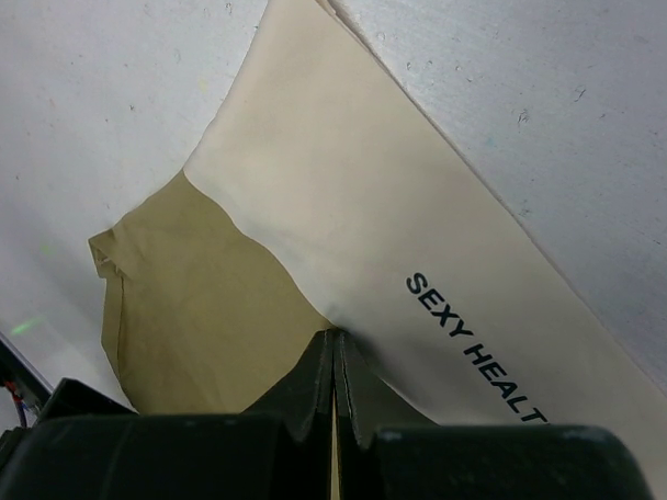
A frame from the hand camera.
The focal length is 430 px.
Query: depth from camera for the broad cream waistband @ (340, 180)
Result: 4.8 inches
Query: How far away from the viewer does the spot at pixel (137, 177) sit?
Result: 7.1 inches
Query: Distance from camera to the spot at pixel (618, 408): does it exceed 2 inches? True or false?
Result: true
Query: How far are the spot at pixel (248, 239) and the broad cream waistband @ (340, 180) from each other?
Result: 1.8 inches
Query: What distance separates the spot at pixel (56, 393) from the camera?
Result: 9.6 inches
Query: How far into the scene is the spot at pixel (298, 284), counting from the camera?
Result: 6.0 inches
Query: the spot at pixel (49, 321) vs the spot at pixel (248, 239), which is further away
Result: the spot at pixel (49, 321)
